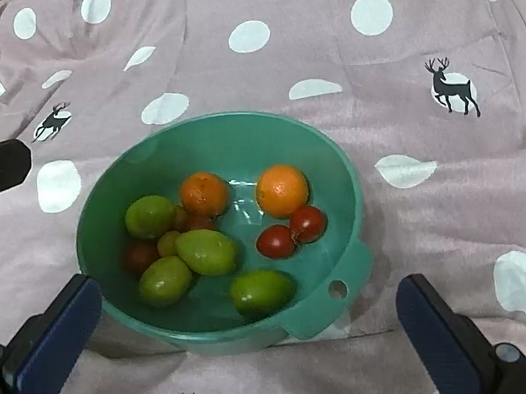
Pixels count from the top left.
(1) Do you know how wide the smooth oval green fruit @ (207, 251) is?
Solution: around 4.6 cm
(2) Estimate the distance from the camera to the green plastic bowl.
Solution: around 32.6 cm
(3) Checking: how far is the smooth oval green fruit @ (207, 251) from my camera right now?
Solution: around 26.3 cm
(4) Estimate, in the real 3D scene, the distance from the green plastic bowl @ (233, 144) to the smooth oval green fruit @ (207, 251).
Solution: around 10.8 cm
